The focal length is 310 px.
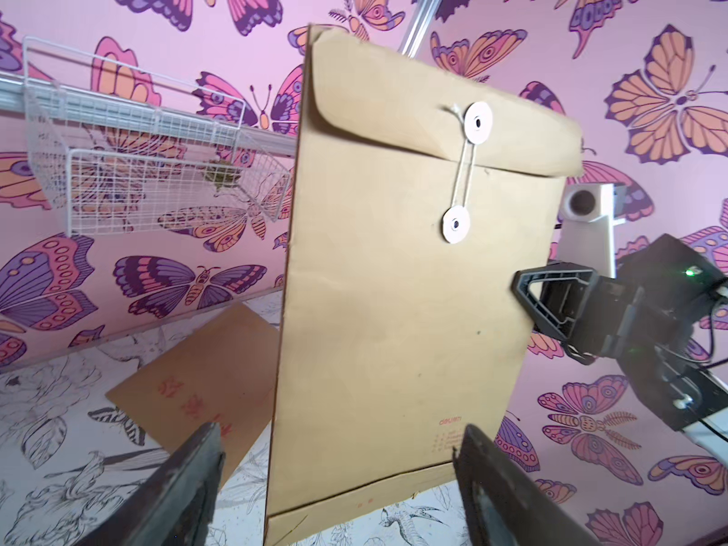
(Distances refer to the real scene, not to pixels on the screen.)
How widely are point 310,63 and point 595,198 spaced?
0.281 m

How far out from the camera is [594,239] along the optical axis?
0.304m

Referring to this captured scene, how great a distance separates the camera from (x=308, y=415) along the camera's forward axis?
0.202 meters

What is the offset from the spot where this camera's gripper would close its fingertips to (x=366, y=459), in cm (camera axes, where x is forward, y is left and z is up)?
(15.0, -0.8, -8.9)

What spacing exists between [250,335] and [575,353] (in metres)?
0.620

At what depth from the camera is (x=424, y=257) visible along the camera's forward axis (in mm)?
211

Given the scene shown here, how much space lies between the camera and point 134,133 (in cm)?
41.2

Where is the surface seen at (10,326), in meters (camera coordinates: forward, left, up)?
(0.419, 0.527, -0.075)

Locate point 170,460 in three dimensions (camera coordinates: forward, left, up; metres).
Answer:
(0.075, 0.049, -0.044)

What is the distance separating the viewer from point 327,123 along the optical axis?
152mm

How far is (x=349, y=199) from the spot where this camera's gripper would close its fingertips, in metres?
0.116

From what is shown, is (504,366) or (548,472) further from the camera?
(548,472)

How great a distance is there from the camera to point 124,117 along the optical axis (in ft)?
1.205

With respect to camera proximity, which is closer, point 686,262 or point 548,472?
point 686,262

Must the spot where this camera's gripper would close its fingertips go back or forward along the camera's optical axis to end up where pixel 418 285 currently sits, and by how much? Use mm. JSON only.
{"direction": "forward", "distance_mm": 120}

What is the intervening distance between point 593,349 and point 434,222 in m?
0.196

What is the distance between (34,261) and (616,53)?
99.9 cm

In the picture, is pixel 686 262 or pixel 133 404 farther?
pixel 133 404

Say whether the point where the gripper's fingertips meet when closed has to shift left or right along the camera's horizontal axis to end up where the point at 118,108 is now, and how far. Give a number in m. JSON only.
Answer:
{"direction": "left", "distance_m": 0.298}

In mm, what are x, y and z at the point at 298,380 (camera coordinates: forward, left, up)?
(188, 41, -62)

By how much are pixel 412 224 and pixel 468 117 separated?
2.87 inches

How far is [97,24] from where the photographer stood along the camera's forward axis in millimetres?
326

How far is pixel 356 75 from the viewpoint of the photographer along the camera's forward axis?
15.4cm

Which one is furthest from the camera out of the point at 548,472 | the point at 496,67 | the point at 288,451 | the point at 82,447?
the point at 548,472

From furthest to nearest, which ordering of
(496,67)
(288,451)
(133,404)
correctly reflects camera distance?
(496,67)
(133,404)
(288,451)

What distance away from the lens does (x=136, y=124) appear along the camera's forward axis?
380 millimetres

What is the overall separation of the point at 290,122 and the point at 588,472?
3.135 feet
